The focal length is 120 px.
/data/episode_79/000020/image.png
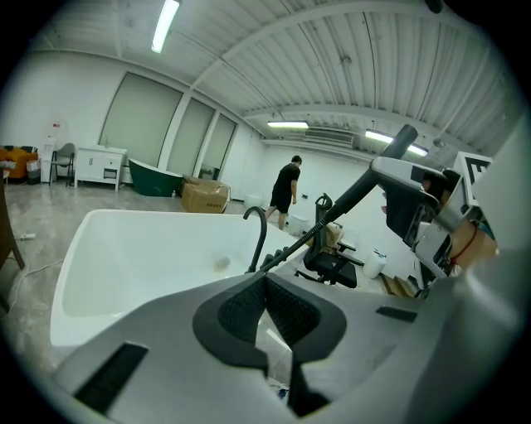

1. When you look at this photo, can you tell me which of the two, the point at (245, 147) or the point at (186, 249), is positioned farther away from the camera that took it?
the point at (245, 147)
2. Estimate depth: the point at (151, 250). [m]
0.67 m
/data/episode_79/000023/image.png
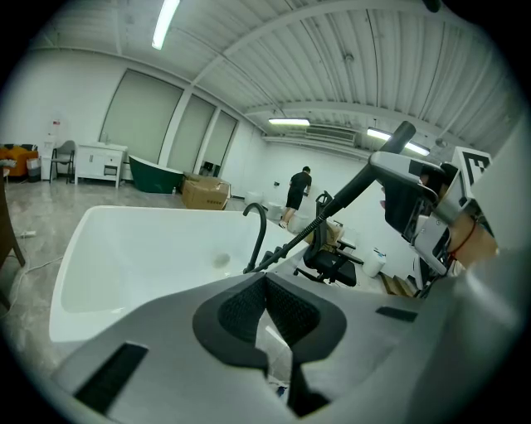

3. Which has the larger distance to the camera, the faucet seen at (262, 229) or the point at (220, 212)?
the point at (220, 212)
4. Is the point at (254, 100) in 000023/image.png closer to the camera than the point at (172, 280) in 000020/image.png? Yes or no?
no
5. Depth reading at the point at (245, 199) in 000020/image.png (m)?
4.42 m
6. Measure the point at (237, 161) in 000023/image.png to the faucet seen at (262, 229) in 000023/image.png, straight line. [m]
4.22 m
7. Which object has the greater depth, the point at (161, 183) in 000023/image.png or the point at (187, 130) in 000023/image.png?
the point at (187, 130) in 000023/image.png
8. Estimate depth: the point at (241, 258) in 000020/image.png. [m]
1.36 m
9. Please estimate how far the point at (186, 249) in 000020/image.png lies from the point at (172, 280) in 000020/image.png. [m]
0.29 m
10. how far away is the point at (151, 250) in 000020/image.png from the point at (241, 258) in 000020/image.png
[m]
0.90 m
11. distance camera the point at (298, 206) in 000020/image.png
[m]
3.91 m
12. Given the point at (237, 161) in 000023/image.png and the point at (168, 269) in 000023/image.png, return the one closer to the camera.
the point at (168, 269) in 000023/image.png
